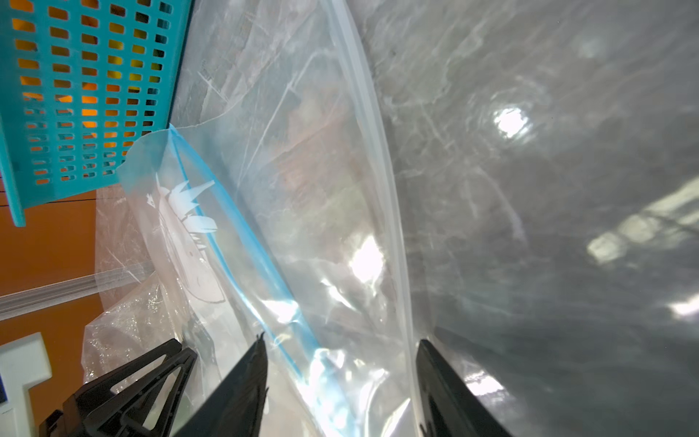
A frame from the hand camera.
Say the depth of point column 90, row 47. Answer in a sentence. -> The depth of point column 90, row 47 is 0.161 metres.
Need depth of point column 493, row 248 from the camera. Answer in a sentence. -> Seen from the camera, point column 493, row 248 lies at a depth of 0.086 metres.
closer one? point column 79, row 85 / point column 503, row 230
Answer in a sentence. -> From the camera's viewpoint, the closer of point column 79, row 85 and point column 503, row 230 is point column 503, row 230.
In terms of distance to the camera, which is greater: point column 613, row 405 or point column 206, row 23? Answer in a sentence. -> Out of point column 613, row 405 and point column 206, row 23, the one further from the camera is point column 206, row 23.
Camera distance of point column 455, row 174? Answer in a sentence. -> Measured from the camera, point column 455, row 174 is 0.091 metres away.
